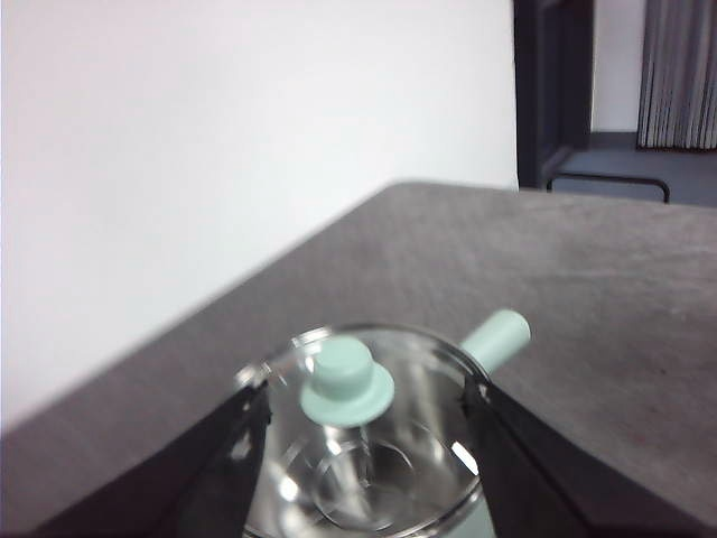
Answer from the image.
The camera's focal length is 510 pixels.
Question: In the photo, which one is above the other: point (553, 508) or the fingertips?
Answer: The fingertips appear above point (553, 508) in the photo.

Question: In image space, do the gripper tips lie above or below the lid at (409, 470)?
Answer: In the 2D image, the gripper tips are above the lid at (409, 470).

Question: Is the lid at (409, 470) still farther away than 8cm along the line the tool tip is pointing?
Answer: Yes

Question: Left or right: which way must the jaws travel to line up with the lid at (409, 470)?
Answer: It's right for the lid at (409, 470).

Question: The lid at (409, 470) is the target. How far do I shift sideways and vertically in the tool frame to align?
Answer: You'd move 2.6cm right and 16.2cm down.

